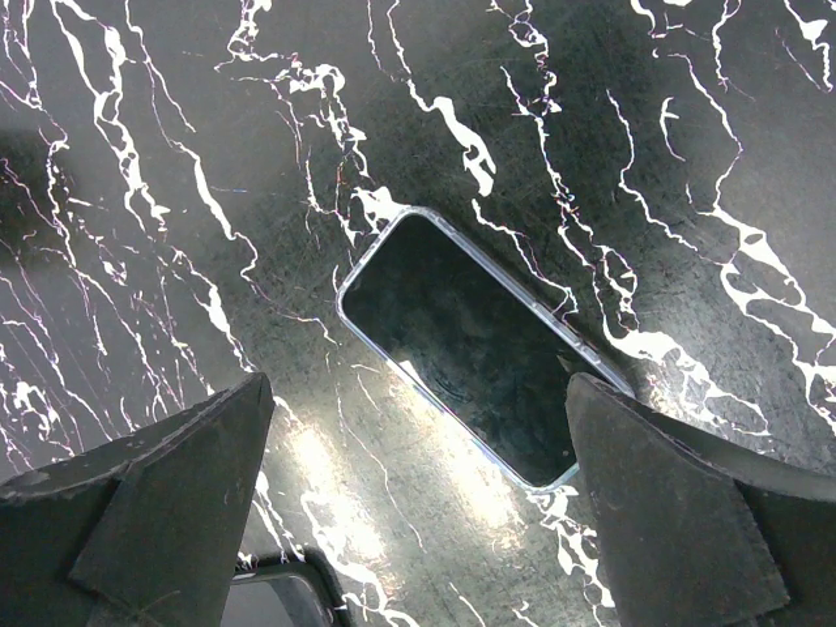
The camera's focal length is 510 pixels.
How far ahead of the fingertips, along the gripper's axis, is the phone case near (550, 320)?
2.9 inches
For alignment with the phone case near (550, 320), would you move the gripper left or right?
Right
